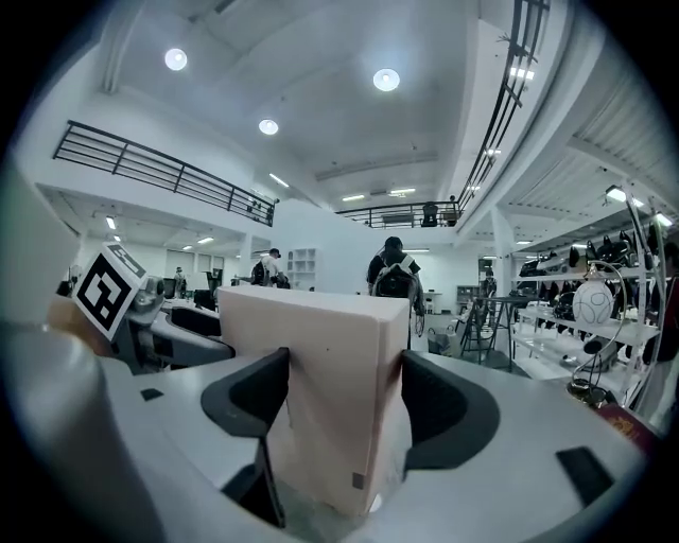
Please tell me the depth of the point at (x=330, y=132) as seen from the camera.
(1) 4.3 m
(2) 9.1 m
(1)
what depth is the point at (x=331, y=280) at
(1) 2.2 m
(2) 1.2 m
(3) 4.1 m
(3)
Is the point at (x=318, y=265) set back farther from the camera than the point at (x=328, y=174)?
(1) No
(2) Yes
(1)
Not the pixel distance, the real one: how far is the point at (x=328, y=174) from the point at (x=331, y=280)?
(1) 5.4 m
(2) 1.3 m
(3) 2.6 m
(1)
Could you estimate how far the point at (x=294, y=211) is from the camera?
(1) 29.4 m
(2) 16.0 m
(3) 8.7 m
(4) 4.8 m
(4)
Which of the point at (x=448, y=210) or the point at (x=476, y=211) is the shorter distance from the camera?
(1) the point at (x=476, y=211)
(2) the point at (x=448, y=210)
(1)
